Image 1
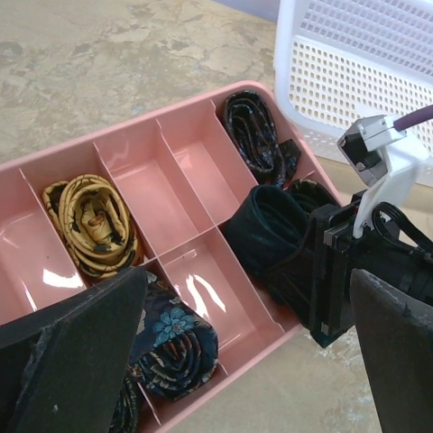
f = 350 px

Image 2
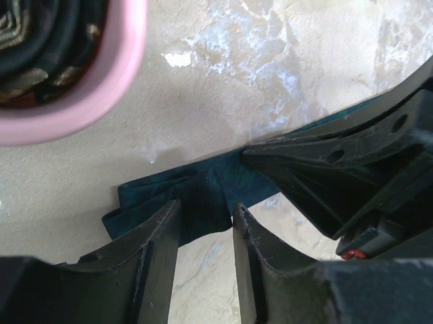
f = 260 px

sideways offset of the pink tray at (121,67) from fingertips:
15 millimeters left.
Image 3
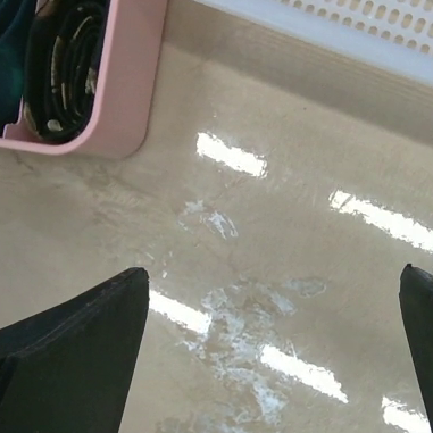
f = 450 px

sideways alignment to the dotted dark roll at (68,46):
130 millimeters left.
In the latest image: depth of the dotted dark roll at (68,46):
279 millimeters.
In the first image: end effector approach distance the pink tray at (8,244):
120 millimeters.
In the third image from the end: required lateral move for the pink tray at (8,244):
Left.
